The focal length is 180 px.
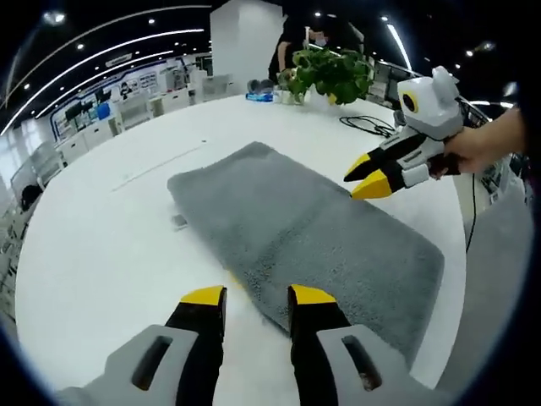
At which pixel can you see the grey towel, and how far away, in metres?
(297, 229), 0.181 metres

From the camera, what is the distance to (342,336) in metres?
0.05

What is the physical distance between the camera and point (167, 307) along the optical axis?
132 mm

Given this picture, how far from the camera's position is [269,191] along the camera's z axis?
225 mm

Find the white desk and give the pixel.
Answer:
[94,254]

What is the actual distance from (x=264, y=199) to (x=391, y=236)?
16.2 centimetres

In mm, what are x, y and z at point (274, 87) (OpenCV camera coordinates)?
(37, -564, 724)

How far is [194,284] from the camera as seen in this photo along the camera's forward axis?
153 mm

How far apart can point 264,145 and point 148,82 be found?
6.06m

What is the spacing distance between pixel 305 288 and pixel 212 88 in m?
3.05

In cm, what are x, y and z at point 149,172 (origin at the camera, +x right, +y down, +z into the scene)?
(-24.2, -6.9, 30.8)

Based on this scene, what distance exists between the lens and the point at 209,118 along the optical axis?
22.32 inches

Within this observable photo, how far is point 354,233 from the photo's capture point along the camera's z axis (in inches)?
6.99

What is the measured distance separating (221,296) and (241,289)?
66 millimetres

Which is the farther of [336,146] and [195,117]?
[195,117]

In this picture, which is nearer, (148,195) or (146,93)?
(148,195)

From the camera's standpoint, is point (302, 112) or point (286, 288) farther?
point (302, 112)

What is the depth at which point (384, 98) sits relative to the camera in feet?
13.81

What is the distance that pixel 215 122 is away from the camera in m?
0.53
